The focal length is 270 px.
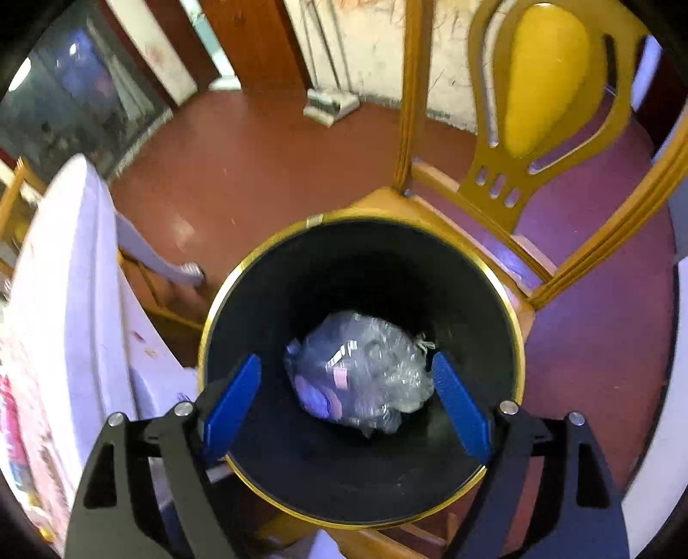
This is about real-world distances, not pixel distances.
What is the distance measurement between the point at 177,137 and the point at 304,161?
1377mm

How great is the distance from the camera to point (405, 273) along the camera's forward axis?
251mm

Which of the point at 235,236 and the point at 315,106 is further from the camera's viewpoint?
the point at 315,106

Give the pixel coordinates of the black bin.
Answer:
[495, 275]

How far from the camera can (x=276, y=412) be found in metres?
0.234

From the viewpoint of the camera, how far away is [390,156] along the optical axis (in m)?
1.076

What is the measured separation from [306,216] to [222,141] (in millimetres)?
954

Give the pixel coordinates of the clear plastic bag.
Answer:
(366, 370)

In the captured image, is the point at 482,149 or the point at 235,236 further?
the point at 235,236

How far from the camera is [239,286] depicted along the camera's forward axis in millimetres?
207

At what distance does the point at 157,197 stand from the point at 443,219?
171.3 centimetres

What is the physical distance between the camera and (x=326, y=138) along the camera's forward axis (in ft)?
3.882

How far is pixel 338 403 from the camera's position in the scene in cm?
26.1

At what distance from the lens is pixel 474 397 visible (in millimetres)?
82

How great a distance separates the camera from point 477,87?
252 millimetres

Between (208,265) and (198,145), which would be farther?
(198,145)

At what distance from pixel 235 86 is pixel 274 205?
5.392 ft

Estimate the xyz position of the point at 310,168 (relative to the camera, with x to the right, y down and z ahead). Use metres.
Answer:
(-0.172, -0.534, 1.129)

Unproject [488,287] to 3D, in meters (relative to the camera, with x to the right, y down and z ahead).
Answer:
(0.104, 0.002, 0.175)

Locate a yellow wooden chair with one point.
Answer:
(546, 112)
